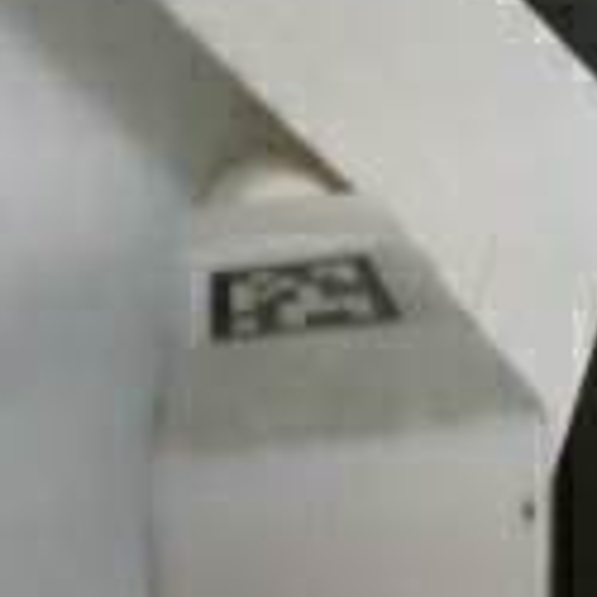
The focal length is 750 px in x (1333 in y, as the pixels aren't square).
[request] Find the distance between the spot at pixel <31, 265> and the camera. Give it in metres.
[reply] 0.140 metres
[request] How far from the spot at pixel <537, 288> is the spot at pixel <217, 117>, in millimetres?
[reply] 60 millimetres
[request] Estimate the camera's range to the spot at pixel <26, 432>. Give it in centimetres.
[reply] 14.3 centimetres
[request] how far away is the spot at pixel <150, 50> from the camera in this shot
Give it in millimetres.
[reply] 138 millimetres
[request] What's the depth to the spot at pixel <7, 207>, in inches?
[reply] 5.4 inches
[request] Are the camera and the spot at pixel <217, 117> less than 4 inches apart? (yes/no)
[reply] No
